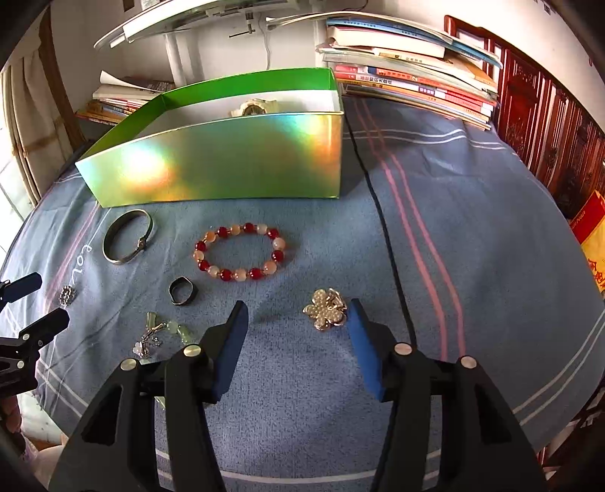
Question: Do you think the gold flower brooch is too wide for the gripper fingers if they open to 0.91 centimeters? Return a boolean.
Answer: true

Question: Judging by the photo, is the gold flower brooch more to the left or more to the right than the shiny green box at (227, 167)?
Answer: right

Question: Does the gold flower brooch need to move down or up in the image so that it reaches the pale watch?
Answer: up

Question: From the camera's point of view, does the pale watch need to move closer or farther to get to the gold flower brooch?
Answer: closer

Question: To bring the shiny green box at (227, 167) over to the gold flower brooch, does the robot need to move it down or up in the image?
Answer: down

Question: How does the shiny green box at (227, 167) compare with the pale watch in distance from the camera? Answer closer or farther.
Answer: closer

